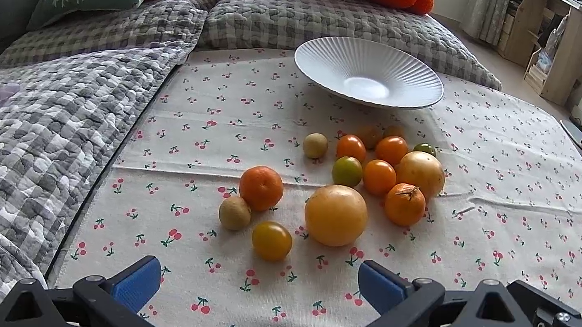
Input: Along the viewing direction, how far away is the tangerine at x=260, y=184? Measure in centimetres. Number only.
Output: 25.4
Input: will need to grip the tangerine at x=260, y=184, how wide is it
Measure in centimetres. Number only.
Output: 3.5
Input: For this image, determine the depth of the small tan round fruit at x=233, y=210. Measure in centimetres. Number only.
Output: 24.8
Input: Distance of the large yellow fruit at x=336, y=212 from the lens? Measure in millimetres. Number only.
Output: 229
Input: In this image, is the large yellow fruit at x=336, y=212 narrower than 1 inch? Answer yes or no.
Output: no
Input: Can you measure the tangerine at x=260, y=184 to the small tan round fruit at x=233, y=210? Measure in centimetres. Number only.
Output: 3.1
